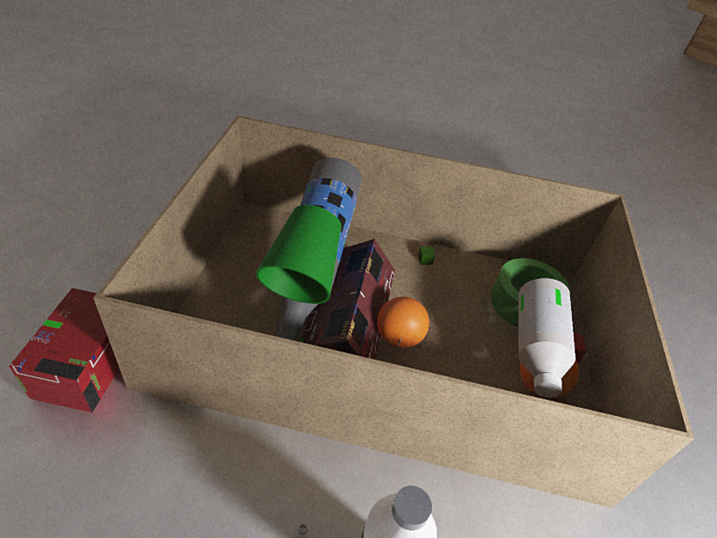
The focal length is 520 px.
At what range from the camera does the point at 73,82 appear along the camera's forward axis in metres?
1.16

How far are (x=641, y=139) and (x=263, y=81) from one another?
93.6 centimetres

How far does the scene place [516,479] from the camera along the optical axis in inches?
23.77

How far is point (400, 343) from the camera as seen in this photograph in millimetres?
647

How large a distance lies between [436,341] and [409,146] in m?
0.53

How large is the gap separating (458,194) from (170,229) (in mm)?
435

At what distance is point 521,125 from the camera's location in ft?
4.10

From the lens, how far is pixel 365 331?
656 millimetres

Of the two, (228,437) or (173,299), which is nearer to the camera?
(228,437)

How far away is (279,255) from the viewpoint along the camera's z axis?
0.57 m

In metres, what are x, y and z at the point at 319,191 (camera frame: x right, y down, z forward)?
(-0.054, -0.107, 0.717)

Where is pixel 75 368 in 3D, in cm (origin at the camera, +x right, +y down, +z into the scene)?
(-31.6, 11.2, 58.0)

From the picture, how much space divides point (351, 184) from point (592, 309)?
0.41 m

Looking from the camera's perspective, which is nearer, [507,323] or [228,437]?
[228,437]

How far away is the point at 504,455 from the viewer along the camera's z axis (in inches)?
22.57

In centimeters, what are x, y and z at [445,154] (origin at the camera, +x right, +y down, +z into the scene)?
(18.9, -24.7, 112.0)

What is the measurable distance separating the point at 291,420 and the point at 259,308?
196 mm

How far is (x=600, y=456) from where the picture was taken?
0.54m

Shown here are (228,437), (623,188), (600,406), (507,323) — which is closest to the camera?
(228,437)

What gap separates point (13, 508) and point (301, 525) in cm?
29.7

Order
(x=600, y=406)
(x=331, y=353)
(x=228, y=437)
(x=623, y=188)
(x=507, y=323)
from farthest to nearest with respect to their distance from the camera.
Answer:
(x=623, y=188) > (x=507, y=323) > (x=600, y=406) > (x=228, y=437) > (x=331, y=353)

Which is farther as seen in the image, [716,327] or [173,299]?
[716,327]

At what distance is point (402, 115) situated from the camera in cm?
122.4
